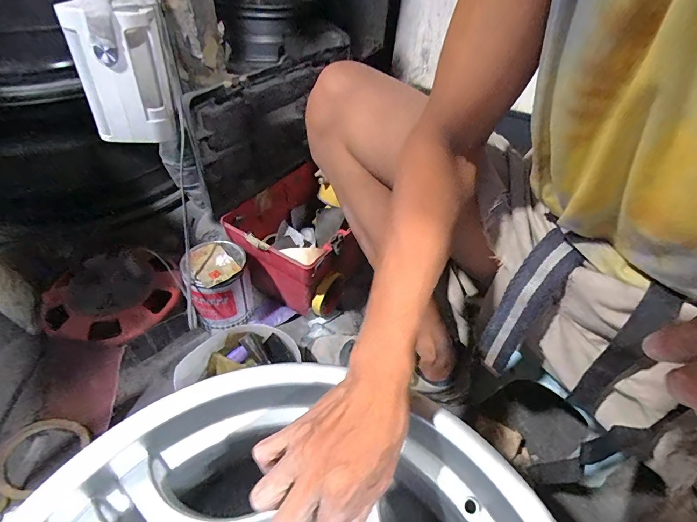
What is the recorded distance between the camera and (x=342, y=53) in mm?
738

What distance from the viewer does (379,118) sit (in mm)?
408

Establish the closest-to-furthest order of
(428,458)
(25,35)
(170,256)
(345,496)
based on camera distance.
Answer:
(345,496), (428,458), (25,35), (170,256)

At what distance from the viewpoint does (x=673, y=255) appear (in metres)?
0.24

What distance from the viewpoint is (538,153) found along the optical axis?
0.29 metres

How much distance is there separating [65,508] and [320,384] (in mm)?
230

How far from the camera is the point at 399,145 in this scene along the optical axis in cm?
42.0

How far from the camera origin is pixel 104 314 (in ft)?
1.78

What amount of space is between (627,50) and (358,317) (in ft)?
1.91

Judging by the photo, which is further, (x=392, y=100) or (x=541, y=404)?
(x=541, y=404)

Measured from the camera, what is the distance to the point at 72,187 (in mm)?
696

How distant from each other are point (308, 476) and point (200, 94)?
0.48 metres

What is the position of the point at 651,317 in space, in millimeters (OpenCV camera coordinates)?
(236, 44, 283)

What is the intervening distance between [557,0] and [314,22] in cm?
108.6

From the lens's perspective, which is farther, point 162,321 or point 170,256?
point 170,256

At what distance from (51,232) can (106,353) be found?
1.076 feet

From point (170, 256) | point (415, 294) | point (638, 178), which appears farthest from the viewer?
point (170, 256)

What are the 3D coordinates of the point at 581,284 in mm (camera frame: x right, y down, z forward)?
(208, 21, 325)

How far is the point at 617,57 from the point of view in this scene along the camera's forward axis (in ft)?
0.64

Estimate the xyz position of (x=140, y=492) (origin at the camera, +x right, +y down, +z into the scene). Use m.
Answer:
(-0.185, 0.206, 0.323)

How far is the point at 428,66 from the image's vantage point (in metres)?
0.69

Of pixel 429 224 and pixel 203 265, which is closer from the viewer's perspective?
pixel 429 224

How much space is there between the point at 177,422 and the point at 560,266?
0.39 m
